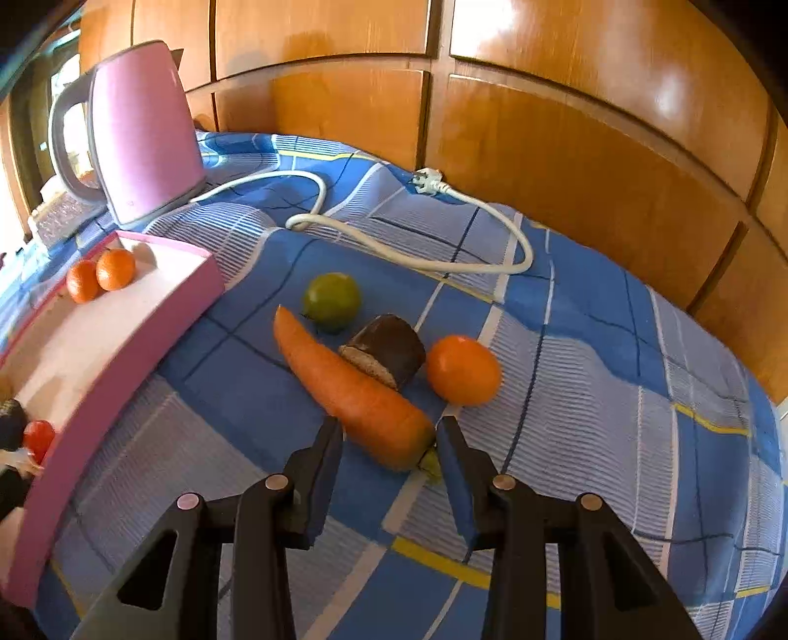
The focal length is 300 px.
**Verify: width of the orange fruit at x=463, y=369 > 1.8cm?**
yes

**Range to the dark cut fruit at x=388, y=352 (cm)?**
13.8cm

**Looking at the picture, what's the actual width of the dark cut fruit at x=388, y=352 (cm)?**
3.4cm

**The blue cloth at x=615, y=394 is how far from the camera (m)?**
0.158m

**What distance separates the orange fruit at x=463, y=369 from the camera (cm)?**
14.2cm

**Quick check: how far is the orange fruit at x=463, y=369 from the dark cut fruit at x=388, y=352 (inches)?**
1.4in

